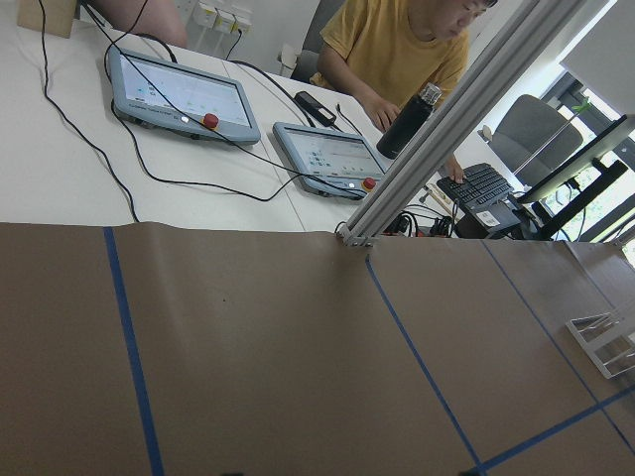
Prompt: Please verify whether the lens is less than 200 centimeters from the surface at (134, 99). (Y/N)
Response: Y

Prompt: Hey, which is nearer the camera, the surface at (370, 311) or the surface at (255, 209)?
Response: surface at (370, 311)

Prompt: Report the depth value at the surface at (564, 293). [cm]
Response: 109.0

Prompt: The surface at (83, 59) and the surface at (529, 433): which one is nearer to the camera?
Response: surface at (529, 433)

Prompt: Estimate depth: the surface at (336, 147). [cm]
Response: 116.8

